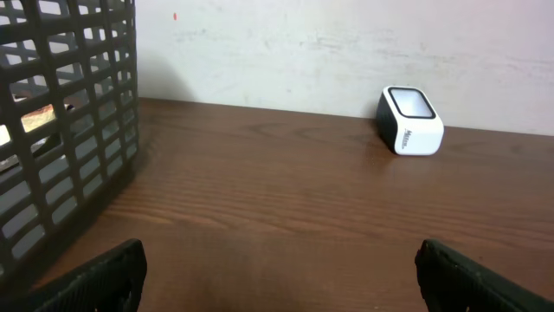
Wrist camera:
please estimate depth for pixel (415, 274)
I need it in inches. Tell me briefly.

Roughly 11.4 inches from the viewpoint.

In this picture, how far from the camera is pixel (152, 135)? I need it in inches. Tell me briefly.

Close to 18.6 inches.

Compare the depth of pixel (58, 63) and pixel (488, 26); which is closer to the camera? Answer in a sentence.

Pixel (58, 63) sits closer.

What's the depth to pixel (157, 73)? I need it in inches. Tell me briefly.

Roughly 22.8 inches from the viewpoint.

